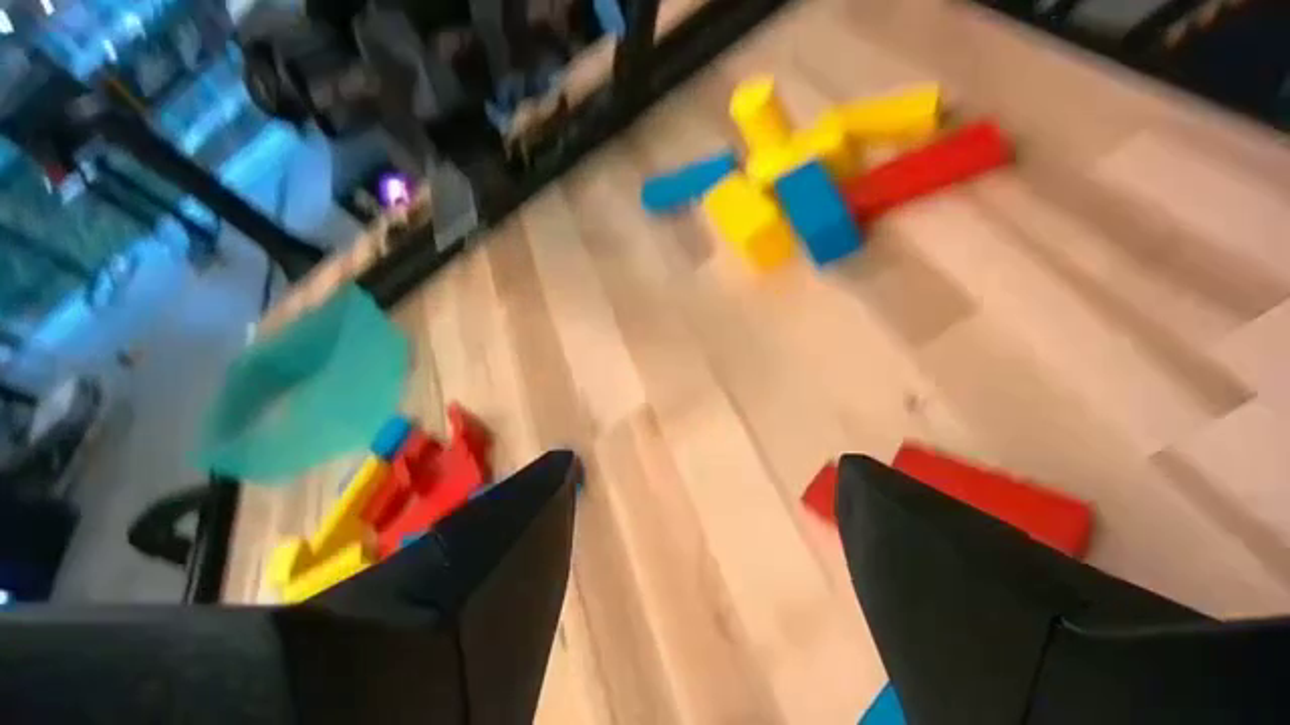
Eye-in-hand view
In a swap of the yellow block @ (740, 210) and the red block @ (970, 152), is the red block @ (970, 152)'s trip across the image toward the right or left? left
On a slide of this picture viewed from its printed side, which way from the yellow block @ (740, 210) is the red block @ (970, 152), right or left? right
